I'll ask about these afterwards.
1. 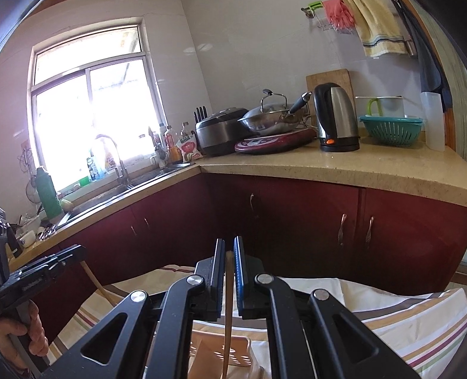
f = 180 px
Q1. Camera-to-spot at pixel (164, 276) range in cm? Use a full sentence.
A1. The spot at pixel (164, 276) lies at roughly 46.6 centimeters from the camera.

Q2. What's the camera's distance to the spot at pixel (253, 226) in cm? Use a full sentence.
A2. The distance from the camera to the spot at pixel (253, 226) is 74.7 centimeters.

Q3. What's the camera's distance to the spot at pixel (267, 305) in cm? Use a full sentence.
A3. The estimated depth of the spot at pixel (267, 305) from the camera is 6.5 centimeters.

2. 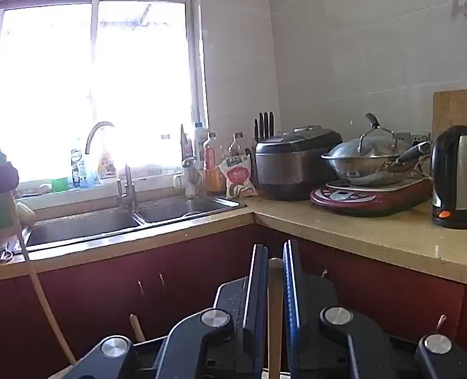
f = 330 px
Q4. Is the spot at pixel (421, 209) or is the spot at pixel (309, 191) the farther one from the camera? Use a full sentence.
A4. Out of the spot at pixel (421, 209) and the spot at pixel (309, 191), the one further from the camera is the spot at pixel (309, 191).

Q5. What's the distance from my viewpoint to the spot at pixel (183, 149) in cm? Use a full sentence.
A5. The z-distance from the camera to the spot at pixel (183, 149) is 149.0 centimeters.

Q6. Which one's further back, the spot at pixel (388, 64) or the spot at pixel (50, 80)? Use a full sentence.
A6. Out of the spot at pixel (388, 64) and the spot at pixel (50, 80), the one further from the camera is the spot at pixel (50, 80).

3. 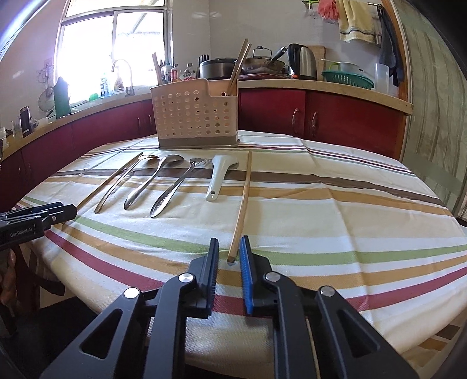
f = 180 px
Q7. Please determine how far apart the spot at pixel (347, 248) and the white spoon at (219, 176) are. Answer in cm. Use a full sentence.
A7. distance from the spot at pixel (347, 248) to the white spoon at (219, 176) is roughly 16.3 centimeters

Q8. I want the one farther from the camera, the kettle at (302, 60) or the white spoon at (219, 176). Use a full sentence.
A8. Measured from the camera, the farther of the kettle at (302, 60) and the white spoon at (219, 176) is the kettle.

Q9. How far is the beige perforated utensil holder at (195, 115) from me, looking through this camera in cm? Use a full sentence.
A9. The beige perforated utensil holder at (195, 115) has a depth from the camera of 32.5 centimeters.

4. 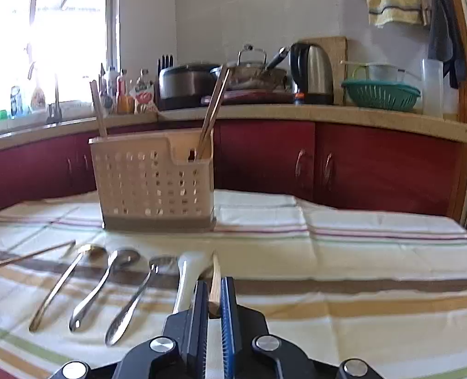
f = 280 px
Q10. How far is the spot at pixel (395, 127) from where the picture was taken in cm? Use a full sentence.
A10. The z-distance from the camera to the spot at pixel (395, 127) is 56.6 centimeters.

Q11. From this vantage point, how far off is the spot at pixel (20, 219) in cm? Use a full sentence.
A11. The camera is separated from the spot at pixel (20, 219) by 47.8 centimeters.

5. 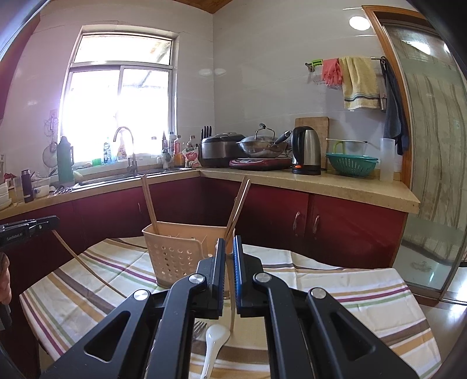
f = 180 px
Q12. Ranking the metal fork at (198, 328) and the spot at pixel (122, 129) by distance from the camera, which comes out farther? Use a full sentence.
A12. Checking the metal fork at (198, 328) against the spot at pixel (122, 129), the farther from the camera turns out to be the spot at pixel (122, 129).

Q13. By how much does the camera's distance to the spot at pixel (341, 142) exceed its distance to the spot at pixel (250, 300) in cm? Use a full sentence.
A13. The distance from the camera to the spot at pixel (341, 142) exceeds that to the spot at pixel (250, 300) by 70.3 centimeters.

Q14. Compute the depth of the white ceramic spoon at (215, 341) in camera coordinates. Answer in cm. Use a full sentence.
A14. The range from the camera to the white ceramic spoon at (215, 341) is 21.7 centimeters.

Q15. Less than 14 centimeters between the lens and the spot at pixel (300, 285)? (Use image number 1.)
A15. No

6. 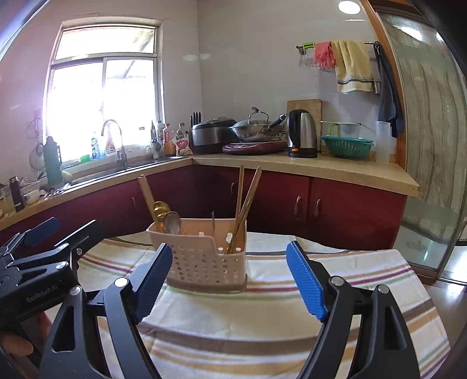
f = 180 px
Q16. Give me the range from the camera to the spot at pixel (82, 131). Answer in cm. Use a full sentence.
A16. The spot at pixel (82, 131) lies at roughly 101.4 centimeters from the camera.

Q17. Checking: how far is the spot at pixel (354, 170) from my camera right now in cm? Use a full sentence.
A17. The range from the camera to the spot at pixel (354, 170) is 48.6 centimeters.

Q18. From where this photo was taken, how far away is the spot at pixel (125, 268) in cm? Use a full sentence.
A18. Measured from the camera, the spot at pixel (125, 268) is 41.0 centimeters away.

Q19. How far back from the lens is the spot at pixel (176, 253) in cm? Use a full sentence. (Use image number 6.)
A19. Along the camera's viewing axis, the spot at pixel (176, 253) is 31.7 centimeters out.

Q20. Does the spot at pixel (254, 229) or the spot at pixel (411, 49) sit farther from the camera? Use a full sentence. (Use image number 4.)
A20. Depth comparison of the spot at pixel (254, 229) and the spot at pixel (411, 49): the farther is the spot at pixel (411, 49).

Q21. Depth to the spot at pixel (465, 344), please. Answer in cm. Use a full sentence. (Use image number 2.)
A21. The estimated depth of the spot at pixel (465, 344) from the camera is 45.6 centimeters.

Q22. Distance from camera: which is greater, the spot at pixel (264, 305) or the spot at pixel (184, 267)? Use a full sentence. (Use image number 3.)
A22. Looking at the spot at pixel (264, 305) and the spot at pixel (184, 267), the one further back is the spot at pixel (184, 267).

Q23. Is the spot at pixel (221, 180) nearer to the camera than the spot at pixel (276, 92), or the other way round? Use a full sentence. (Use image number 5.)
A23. From the camera's viewpoint, the closer of the spot at pixel (276, 92) and the spot at pixel (221, 180) is the spot at pixel (221, 180).

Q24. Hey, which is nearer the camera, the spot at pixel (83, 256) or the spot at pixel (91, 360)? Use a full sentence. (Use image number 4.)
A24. Between the spot at pixel (83, 256) and the spot at pixel (91, 360), the one that comes first in depth is the spot at pixel (91, 360).

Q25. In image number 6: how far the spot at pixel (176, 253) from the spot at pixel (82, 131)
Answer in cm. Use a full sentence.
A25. The distance of the spot at pixel (176, 253) from the spot at pixel (82, 131) is about 145.2 centimeters.

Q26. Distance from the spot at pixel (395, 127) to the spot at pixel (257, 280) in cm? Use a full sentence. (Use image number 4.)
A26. Measured point to point, the spot at pixel (257, 280) and the spot at pixel (395, 127) are 50.6 centimeters apart.

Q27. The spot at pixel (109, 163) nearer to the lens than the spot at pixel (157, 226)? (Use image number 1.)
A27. No

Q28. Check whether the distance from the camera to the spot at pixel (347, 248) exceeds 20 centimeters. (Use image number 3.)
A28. No

